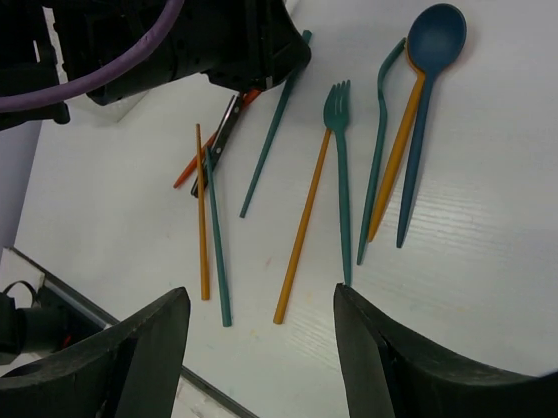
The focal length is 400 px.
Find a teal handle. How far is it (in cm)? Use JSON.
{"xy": [423, 109], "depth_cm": 28.5}
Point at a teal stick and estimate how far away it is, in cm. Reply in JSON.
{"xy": [291, 80], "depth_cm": 37.5}
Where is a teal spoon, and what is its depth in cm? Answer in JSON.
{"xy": [396, 52], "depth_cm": 30.5}
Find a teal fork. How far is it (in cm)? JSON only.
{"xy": [336, 119], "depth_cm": 32.7}
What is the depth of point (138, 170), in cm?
51.7
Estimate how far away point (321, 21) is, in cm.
36.2
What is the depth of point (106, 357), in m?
0.082
